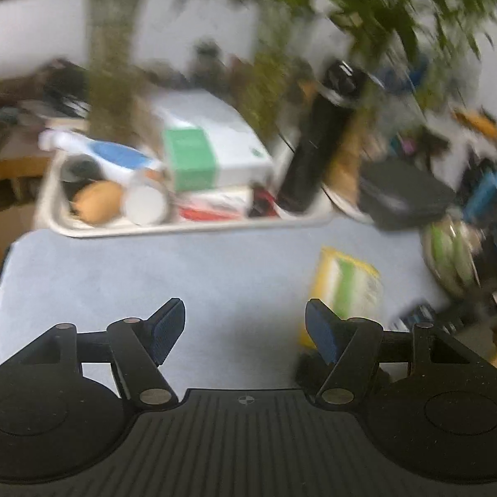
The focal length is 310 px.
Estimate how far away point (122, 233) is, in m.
0.35
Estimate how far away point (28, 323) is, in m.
0.25
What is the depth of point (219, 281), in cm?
34.7
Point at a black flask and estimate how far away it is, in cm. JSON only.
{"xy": [339, 91], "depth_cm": 33.9}
